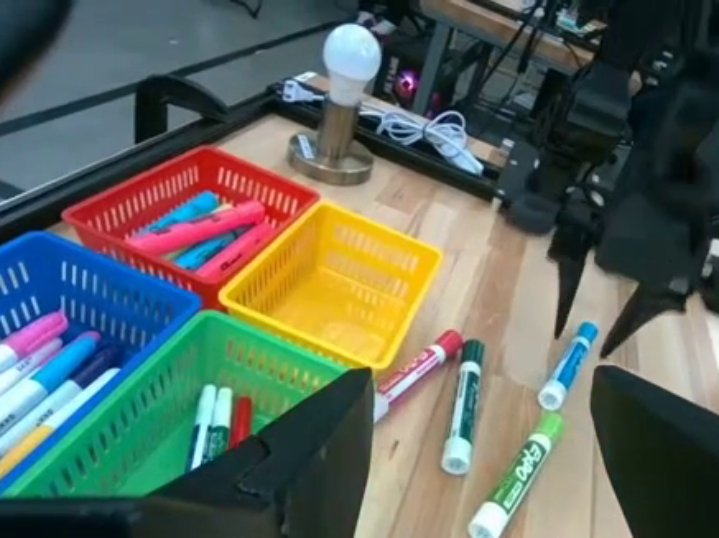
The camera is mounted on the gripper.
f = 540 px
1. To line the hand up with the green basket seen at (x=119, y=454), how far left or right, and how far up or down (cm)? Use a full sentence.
Depth aside, aligning with the green basket seen at (x=119, y=454) needs a move of 17.3 cm to the left and 11.0 cm down.
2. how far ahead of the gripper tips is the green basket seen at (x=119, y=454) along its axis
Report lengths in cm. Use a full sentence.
The approach depth from the fingertips to the green basket seen at (x=119, y=454) is about 12.9 cm.
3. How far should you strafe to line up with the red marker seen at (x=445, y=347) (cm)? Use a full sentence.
The side offset from the fingertips to the red marker seen at (x=445, y=347) works out to 0.7 cm to the left.
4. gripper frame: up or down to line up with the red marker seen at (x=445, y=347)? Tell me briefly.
Go down.
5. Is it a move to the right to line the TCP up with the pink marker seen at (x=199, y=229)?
No
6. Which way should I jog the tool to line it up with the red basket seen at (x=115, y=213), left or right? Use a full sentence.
To center on the red basket seen at (x=115, y=213), the arm must translate left.
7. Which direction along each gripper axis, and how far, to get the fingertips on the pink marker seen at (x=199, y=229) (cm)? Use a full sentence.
You'd move 19.6 cm to the left, 3.2 cm down and 30.7 cm forward.
